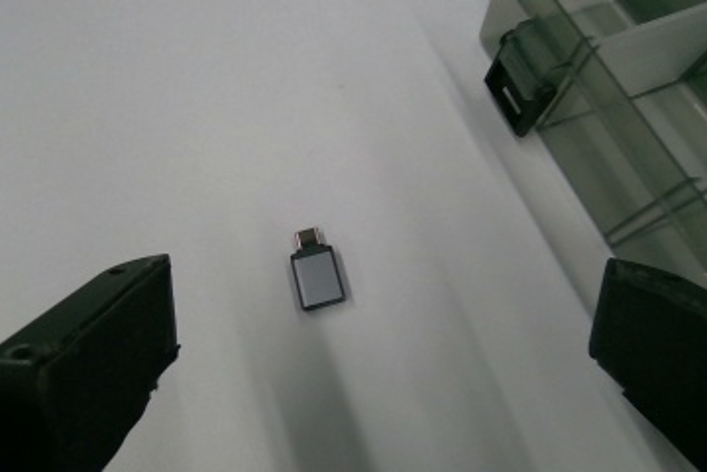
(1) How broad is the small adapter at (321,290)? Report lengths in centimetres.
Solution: Approx. 1.3 cm
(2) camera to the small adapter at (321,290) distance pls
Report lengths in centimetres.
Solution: Approx. 13.6 cm
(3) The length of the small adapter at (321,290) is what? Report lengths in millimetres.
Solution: Approx. 27 mm
